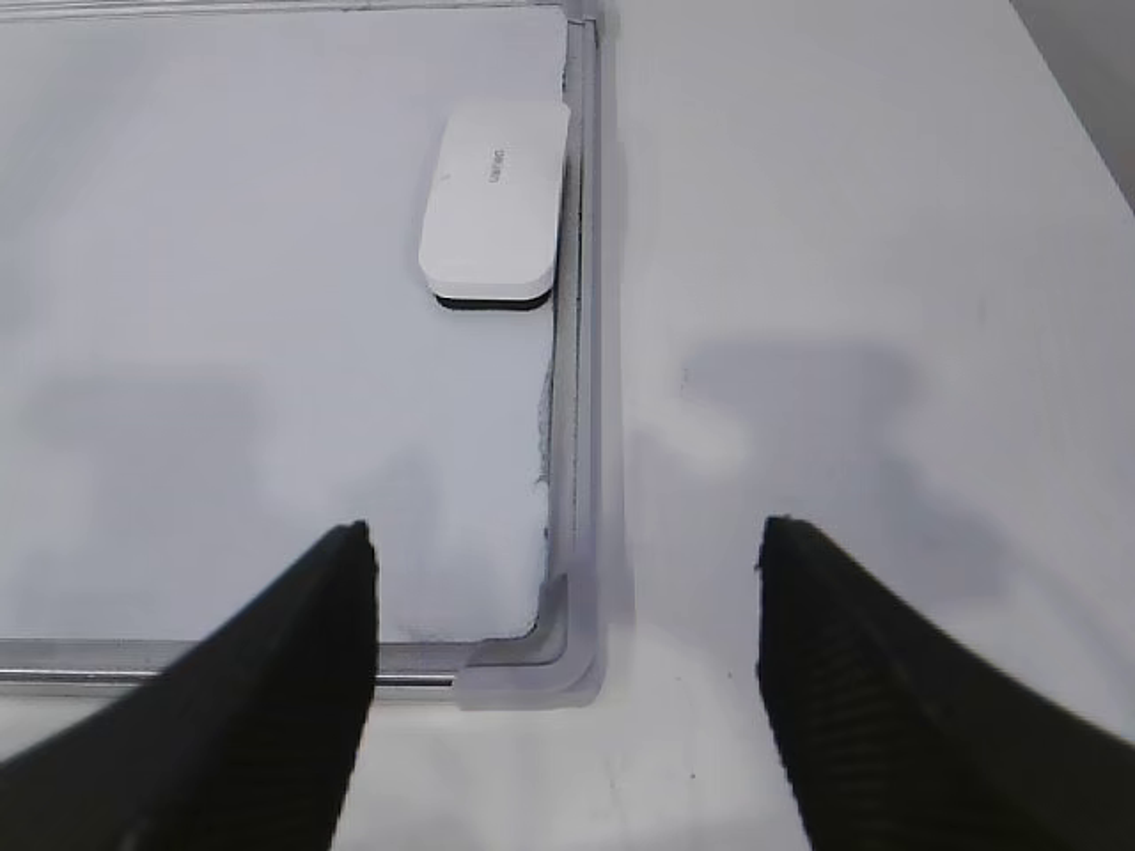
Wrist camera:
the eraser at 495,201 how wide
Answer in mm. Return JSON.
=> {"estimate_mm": 63}
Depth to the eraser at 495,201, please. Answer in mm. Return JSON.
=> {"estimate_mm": 402}
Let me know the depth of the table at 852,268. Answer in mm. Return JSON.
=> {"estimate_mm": 420}
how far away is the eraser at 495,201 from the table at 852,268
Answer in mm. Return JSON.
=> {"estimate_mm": 173}
